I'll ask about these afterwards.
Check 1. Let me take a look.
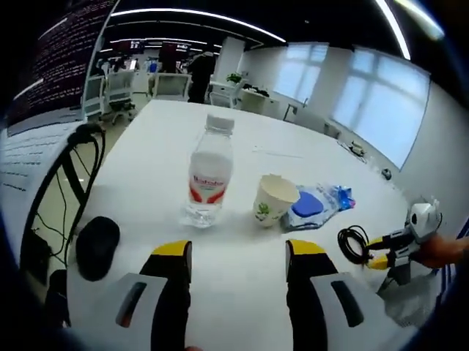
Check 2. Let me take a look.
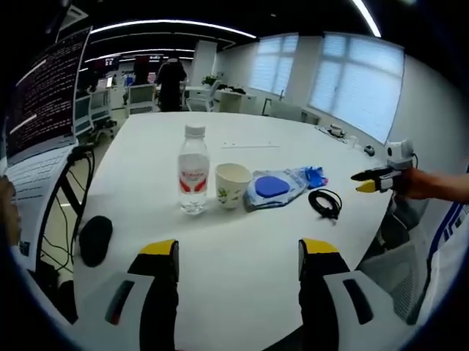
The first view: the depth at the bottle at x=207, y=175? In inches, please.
About 6.8 inches
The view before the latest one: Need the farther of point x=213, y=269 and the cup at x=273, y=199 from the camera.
The cup at x=273, y=199
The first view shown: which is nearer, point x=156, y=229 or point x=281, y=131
Point x=156, y=229
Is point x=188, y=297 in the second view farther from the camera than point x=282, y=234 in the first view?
No
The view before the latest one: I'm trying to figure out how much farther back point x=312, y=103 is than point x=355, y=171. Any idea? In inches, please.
About 81.9 inches
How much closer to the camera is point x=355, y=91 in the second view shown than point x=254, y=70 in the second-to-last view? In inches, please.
122.7 inches
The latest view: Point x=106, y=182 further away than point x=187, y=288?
Yes
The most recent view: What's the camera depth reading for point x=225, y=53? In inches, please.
About 200.7 inches
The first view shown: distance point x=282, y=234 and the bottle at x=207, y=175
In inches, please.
About 7.4 inches
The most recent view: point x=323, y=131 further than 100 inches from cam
No
